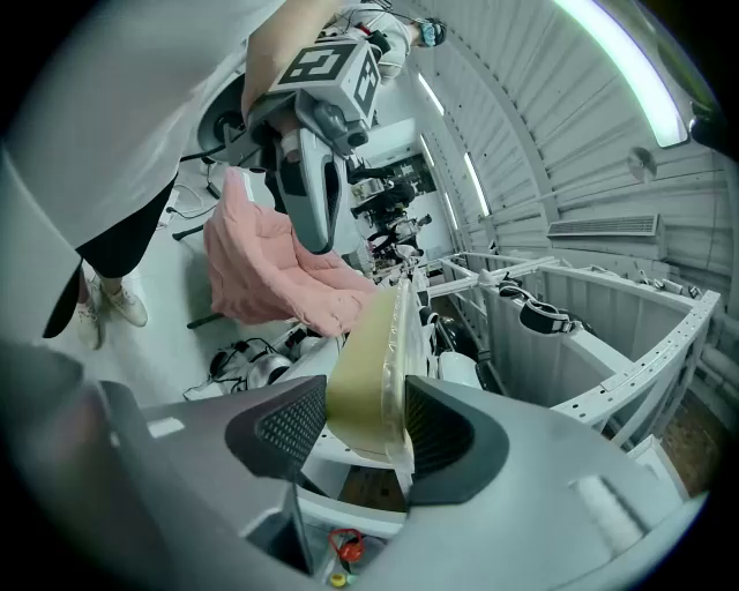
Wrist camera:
The z-distance from the camera to the point at (523, 264) is 91.9 cm.
The camera is separated from the point at (485, 146) by 227.2 cm.
The picture puts the point at (300, 298) at a depth of 41.3 cm.
Relative to the camera, the point at (490, 201) sits at a depth of 296.6 cm.
The 3D distance between the point at (523, 264) and the point at (230, 263) comes to 154.4 cm.
The distance separating the point at (485, 146) and the point at (300, 298) is roughly 398.4 cm.
The distance between the lens and the point at (230, 263) is 48.8 cm.
The point at (286, 363) sits 76.0 cm from the camera.
